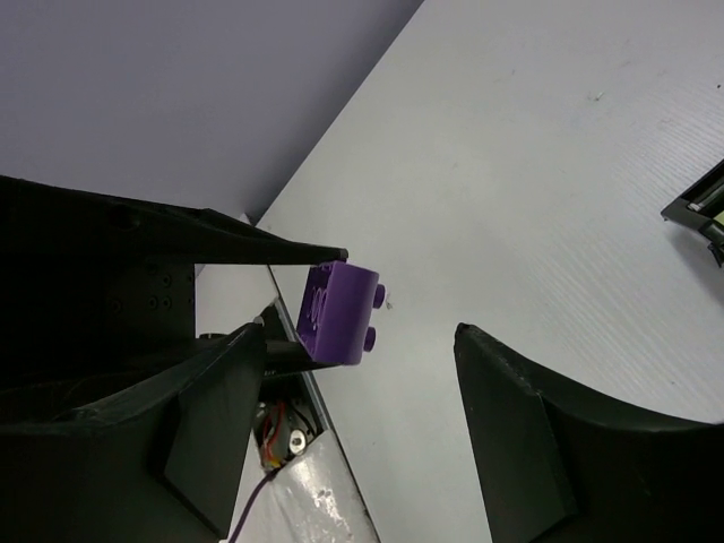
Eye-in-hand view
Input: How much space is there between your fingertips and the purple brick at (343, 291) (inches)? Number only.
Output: 0.7
